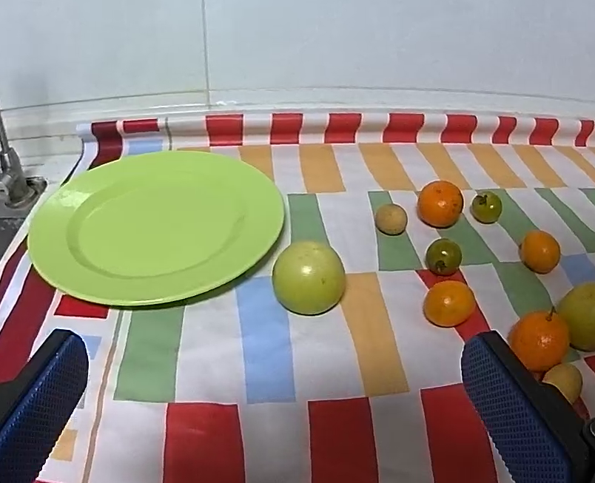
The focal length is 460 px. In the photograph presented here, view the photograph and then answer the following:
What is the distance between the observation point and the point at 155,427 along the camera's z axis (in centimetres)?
23.2

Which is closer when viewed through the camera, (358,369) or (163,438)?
(163,438)

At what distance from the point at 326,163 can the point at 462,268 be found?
199 millimetres

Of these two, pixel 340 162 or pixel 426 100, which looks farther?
pixel 426 100

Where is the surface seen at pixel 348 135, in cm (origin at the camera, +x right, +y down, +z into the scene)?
(6.1, -12.3, 52.0)

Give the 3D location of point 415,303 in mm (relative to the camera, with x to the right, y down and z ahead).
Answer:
(85, 46, 320)

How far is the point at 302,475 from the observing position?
8.49 inches

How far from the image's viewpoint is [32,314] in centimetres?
29.0

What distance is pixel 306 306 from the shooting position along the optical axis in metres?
0.298

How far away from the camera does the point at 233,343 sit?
11.23 inches

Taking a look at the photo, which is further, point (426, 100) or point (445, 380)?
point (426, 100)

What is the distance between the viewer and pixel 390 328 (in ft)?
0.983

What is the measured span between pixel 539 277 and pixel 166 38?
0.442 m

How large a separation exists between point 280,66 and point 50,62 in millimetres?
273

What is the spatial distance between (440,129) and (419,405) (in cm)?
37.3

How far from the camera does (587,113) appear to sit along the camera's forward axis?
1.795 feet

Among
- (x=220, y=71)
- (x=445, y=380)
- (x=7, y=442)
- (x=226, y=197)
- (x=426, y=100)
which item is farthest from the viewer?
(x=426, y=100)

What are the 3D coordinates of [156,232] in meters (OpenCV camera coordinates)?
(-0.119, -0.007, 0.373)

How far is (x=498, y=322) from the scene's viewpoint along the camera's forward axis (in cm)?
30.2

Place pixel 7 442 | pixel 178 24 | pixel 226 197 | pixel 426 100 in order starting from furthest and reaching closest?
pixel 426 100
pixel 178 24
pixel 226 197
pixel 7 442

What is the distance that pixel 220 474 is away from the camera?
8.40 inches

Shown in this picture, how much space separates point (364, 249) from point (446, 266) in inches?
2.75

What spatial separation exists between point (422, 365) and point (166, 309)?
17.5 cm
